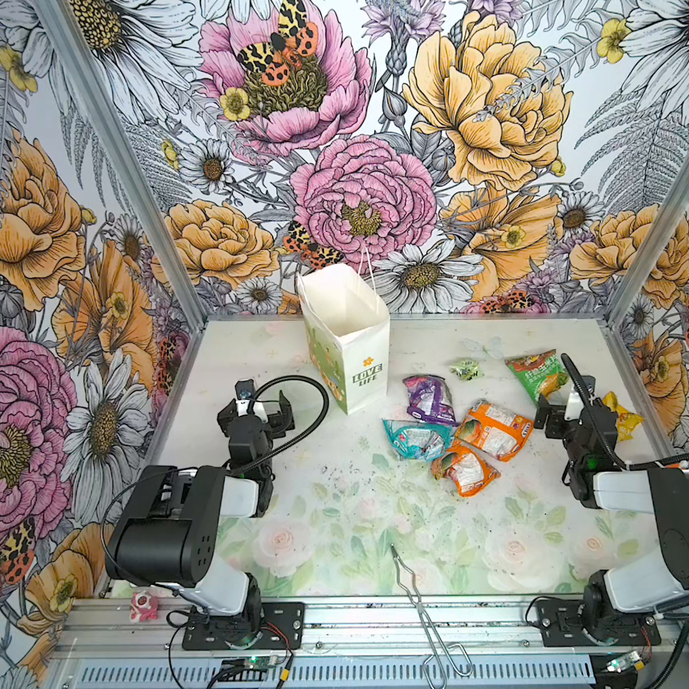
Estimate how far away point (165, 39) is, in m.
0.771
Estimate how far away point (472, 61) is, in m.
0.803
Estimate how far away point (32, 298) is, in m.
0.693
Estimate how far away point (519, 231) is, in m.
1.069
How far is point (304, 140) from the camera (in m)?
0.906
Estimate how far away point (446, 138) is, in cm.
90.6
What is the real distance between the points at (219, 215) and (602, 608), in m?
1.085
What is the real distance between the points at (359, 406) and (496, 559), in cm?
43.5
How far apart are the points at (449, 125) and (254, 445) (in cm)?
72.5
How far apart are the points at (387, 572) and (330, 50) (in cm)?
96.4
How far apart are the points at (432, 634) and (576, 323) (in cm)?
88.0
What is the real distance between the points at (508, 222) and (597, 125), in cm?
25.8
